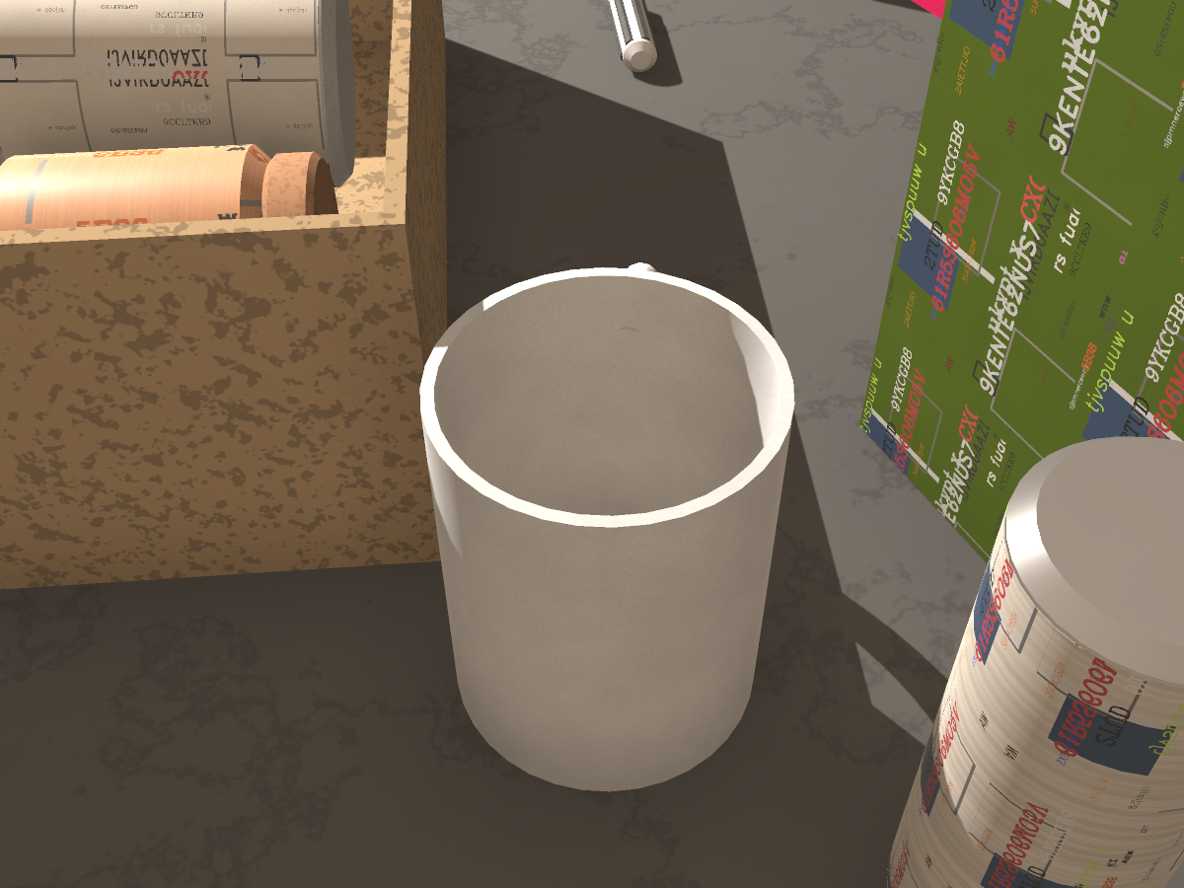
How much further from the camera does pixel x=391, y=517 appear to be than the mug at x=604, y=599?
Answer:
Approx. 9.3 cm.
Pixel x=78, y=563: less than 60 cm from camera? Return a boolean.
Answer:
True
Could you check which is nearer to the camera, pixel x=467, y=344 or pixel x=352, y=14?
Answer:
Pixel x=467, y=344.
Judging from the image, how far is the mug at x=604, y=599 from pixel x=391, y=517?
Answer:
Approx. 11.1 cm.
Not the pixel distance, the real one: how far is pixel x=1038, y=435 from pixel x=356, y=3?
Answer:
Approx. 36.8 cm.
camera to pixel x=925, y=111 distance pls
Answer:
Approx. 33.6 cm.
